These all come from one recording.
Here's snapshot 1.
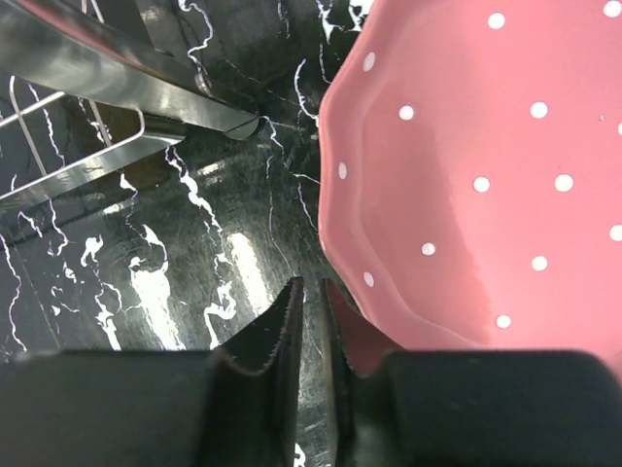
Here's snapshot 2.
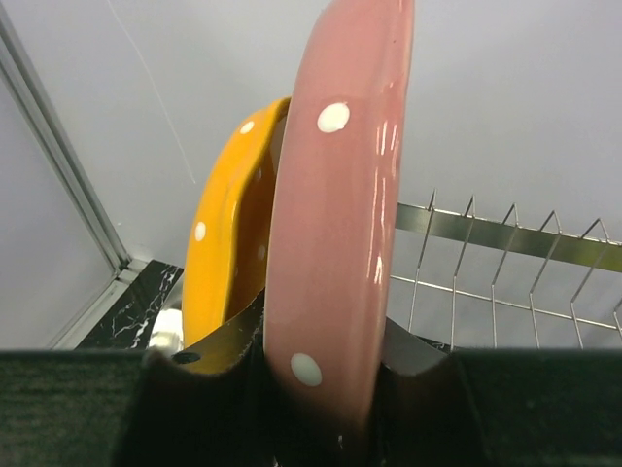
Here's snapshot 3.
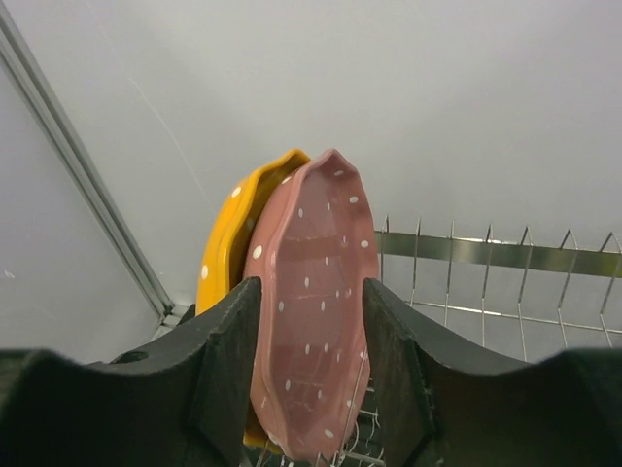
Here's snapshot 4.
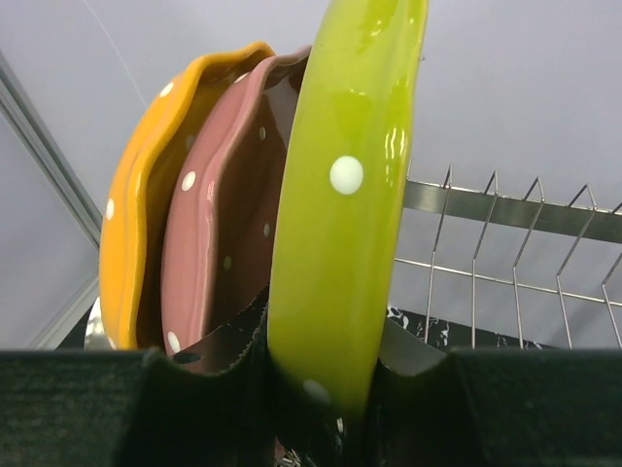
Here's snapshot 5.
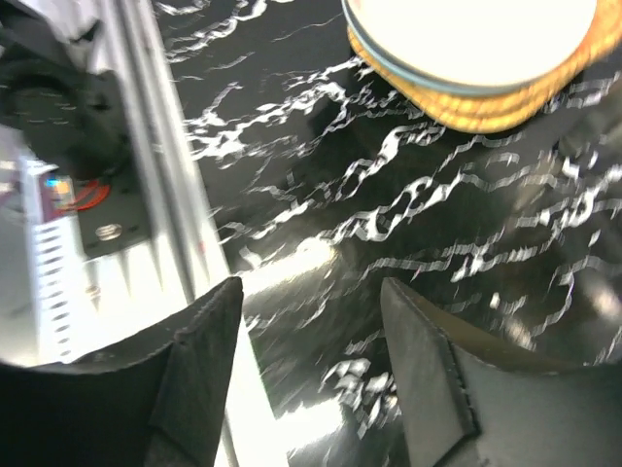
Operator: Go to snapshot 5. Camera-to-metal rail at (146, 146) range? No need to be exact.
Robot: Close to 15 inches.
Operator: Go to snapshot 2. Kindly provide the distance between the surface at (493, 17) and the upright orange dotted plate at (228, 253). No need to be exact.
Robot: I get 12 inches.
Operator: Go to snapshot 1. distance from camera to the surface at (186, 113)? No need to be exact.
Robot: 6 inches.
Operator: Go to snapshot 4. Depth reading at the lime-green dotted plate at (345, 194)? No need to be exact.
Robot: I'd estimate 3 inches.
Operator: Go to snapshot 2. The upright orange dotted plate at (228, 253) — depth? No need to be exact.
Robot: 5 inches, roughly.
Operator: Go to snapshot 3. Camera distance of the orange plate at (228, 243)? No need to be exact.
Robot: I'd estimate 7 inches.
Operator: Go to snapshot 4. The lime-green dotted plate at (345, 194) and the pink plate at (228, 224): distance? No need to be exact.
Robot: Best guess: 2 inches.
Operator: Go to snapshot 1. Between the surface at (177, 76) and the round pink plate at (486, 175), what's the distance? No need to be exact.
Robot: Approximately 5 inches.
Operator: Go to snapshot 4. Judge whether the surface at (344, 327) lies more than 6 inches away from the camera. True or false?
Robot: false
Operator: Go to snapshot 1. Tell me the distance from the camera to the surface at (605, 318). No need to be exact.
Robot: Estimated at 6 inches.
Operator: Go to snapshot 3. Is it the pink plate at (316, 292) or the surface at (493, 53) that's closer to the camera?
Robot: The pink plate at (316, 292) is in front.
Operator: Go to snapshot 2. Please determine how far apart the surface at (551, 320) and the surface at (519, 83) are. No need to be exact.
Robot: Estimated: 14 inches.
